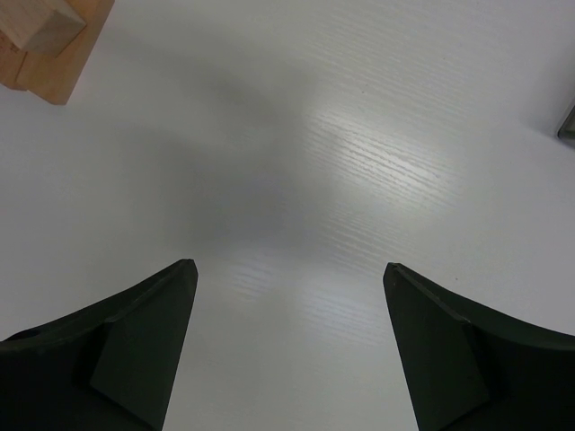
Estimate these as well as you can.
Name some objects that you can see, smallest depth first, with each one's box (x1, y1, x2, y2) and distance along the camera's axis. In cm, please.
1. wooden block: [0, 0, 85, 56], 18.1 cm
2. wooden block: [17, 0, 114, 105], 21.4 cm

